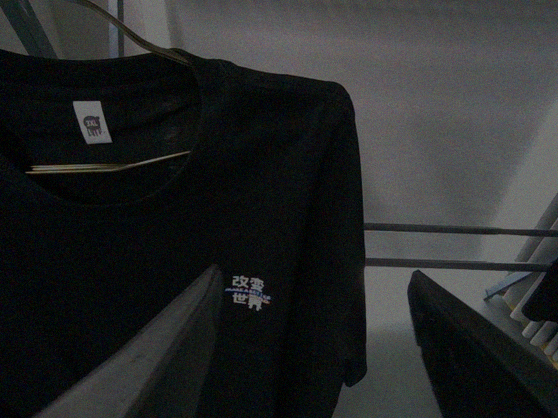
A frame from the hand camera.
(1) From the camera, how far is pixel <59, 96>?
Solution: It's roughly 23.0cm from the lens.
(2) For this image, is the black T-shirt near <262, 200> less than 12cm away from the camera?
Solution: no
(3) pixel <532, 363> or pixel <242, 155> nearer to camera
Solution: Looks like pixel <532, 363>.
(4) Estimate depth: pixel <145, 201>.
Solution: It's about 25.3cm away.
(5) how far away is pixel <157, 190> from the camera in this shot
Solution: About 24.8cm from the camera.
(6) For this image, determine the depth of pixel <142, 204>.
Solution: Looks like 25.5cm.
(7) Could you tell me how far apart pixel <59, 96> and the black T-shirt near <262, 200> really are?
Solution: 15.5cm
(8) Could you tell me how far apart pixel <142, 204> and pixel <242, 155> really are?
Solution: I'd say 8.3cm.
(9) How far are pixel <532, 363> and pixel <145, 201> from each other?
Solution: It's about 24.1cm.
